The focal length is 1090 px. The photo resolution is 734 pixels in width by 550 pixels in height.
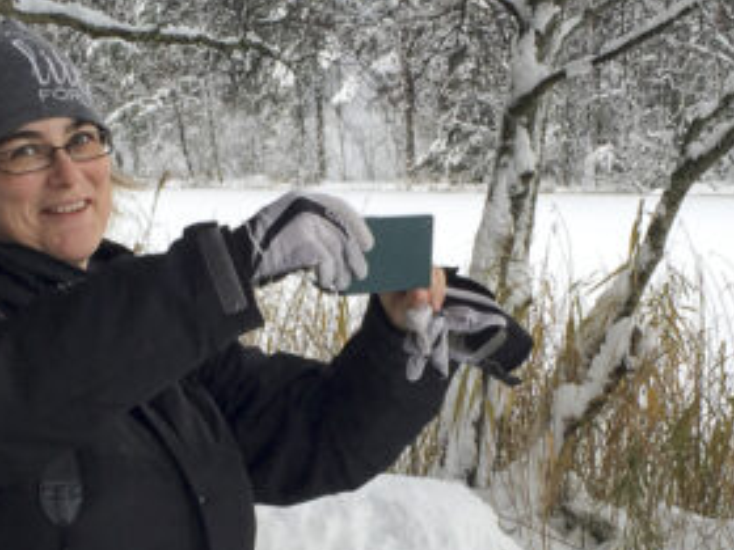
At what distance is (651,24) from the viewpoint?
3.58 metres

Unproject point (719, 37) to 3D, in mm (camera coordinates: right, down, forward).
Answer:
(1490, -1011, 4695)

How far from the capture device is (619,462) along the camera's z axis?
12.8 feet

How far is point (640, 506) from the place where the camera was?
142 inches

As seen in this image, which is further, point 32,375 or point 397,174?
point 397,174

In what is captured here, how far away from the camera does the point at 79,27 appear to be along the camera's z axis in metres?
3.73

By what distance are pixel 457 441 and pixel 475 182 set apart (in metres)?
22.8

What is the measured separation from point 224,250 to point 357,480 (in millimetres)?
586

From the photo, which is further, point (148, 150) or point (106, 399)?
point (148, 150)

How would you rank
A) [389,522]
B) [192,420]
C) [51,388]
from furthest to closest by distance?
1. [389,522]
2. [192,420]
3. [51,388]

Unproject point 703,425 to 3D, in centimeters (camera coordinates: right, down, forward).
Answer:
(119, 53, 398)

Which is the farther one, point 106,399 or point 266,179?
point 266,179

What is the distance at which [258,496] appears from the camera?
5.32 ft

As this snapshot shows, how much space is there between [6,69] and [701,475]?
3.04 m

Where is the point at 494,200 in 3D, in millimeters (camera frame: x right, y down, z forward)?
(456, -273, 3978)

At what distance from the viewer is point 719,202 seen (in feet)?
57.2

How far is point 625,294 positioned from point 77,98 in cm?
260

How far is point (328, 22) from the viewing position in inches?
169

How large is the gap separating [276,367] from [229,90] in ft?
9.50

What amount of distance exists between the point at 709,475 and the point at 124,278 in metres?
3.09

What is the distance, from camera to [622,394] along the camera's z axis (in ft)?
12.8

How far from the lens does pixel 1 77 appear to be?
1357 millimetres

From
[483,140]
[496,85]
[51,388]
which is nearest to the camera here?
[51,388]
